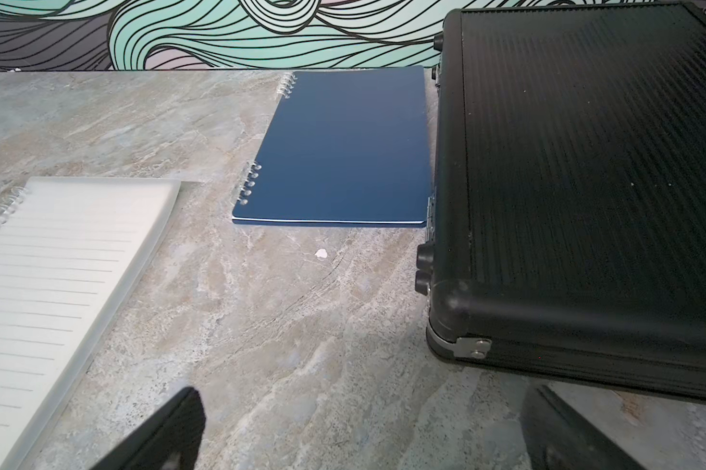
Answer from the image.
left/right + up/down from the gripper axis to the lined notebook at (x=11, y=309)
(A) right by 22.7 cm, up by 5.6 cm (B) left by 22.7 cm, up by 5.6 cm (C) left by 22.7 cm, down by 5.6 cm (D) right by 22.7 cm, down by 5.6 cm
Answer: (C)
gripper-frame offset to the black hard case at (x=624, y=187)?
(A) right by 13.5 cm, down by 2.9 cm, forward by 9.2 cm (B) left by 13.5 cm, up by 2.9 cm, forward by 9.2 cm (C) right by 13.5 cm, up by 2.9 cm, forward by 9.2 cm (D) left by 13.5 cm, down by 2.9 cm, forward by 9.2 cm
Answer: (C)
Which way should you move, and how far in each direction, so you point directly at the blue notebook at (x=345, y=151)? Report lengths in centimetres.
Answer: left by 0.9 cm, up by 1.0 cm
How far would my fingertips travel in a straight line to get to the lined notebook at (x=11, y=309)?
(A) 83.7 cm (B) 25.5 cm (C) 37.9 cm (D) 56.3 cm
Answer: (B)
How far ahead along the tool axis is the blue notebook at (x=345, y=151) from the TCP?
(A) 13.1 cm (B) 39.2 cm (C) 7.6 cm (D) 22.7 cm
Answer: (D)
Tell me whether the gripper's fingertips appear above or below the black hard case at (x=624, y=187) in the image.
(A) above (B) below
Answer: (B)
